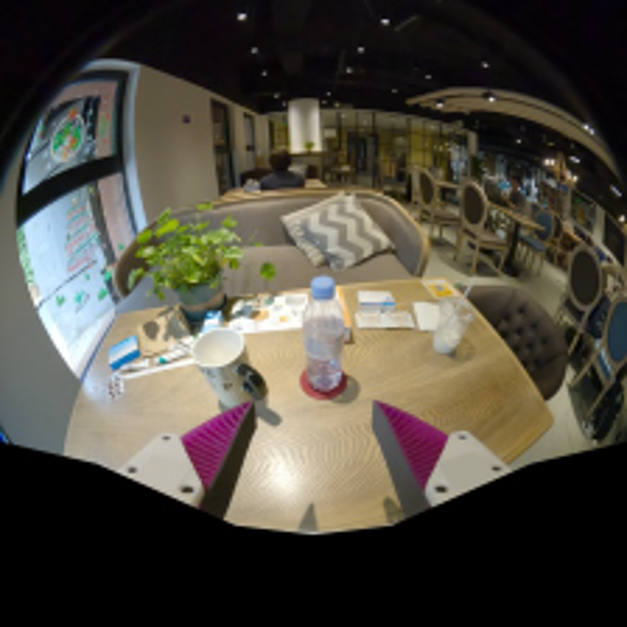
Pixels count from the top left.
| camera-nearest of the wooden table @ x=477, y=407 and the potted green plant @ x=188, y=261 | wooden table |
| the patterned cushion @ x=340, y=228 physical width (centimeters) | 42.3 |
| distance from the potted green plant @ x=188, y=261 to the patterned cushion @ x=340, y=228 (centimeters) | 95.7 |
